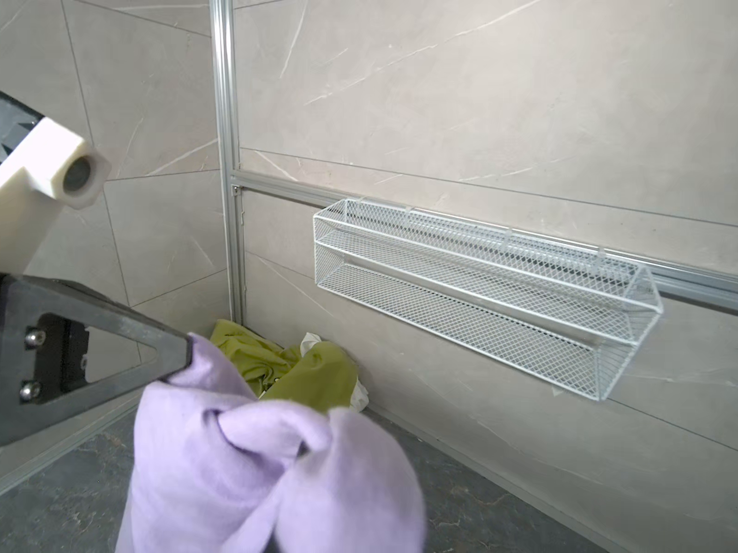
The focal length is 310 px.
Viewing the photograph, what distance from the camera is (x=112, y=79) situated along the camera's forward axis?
0.49 meters

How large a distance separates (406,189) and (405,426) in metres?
0.46

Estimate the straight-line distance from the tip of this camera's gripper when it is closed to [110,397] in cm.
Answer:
11.4

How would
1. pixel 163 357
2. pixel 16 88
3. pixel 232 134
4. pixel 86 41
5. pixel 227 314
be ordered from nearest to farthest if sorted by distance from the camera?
pixel 163 357 → pixel 16 88 → pixel 86 41 → pixel 232 134 → pixel 227 314

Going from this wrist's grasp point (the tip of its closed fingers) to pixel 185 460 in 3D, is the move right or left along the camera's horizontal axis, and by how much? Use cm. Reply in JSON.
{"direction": "left", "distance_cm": 6.1}

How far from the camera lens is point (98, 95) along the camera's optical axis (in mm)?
475

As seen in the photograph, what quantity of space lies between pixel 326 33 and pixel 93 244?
0.57 meters

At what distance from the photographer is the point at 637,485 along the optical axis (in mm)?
538

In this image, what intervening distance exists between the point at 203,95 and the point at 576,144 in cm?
69.5

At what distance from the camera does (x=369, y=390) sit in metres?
0.75

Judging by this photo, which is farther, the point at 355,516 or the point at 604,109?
the point at 604,109

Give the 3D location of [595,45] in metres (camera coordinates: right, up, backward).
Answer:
(0.258, 0.251, -0.403)

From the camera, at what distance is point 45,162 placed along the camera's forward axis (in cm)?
12.3

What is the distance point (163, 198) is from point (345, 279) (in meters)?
0.43

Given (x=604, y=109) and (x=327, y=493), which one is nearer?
(x=327, y=493)

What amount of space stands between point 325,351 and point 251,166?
454mm

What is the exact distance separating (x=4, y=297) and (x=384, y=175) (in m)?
0.53

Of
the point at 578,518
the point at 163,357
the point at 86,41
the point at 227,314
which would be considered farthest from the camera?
the point at 227,314

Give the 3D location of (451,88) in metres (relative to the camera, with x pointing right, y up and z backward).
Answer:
(0.117, 0.259, -0.479)

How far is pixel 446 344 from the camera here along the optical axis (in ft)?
2.03

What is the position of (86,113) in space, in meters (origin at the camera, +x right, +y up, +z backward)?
(-0.486, 0.265, -0.465)

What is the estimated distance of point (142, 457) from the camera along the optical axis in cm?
12.9

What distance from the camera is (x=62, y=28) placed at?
0.41m

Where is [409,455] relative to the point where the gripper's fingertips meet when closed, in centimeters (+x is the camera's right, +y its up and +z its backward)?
(9.0, -27.8, -53.3)

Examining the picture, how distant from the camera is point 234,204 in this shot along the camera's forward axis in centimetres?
76.5

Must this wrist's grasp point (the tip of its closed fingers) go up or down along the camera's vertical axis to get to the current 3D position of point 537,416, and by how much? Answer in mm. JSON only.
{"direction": "down", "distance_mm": 174}

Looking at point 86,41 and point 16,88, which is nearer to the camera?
point 16,88
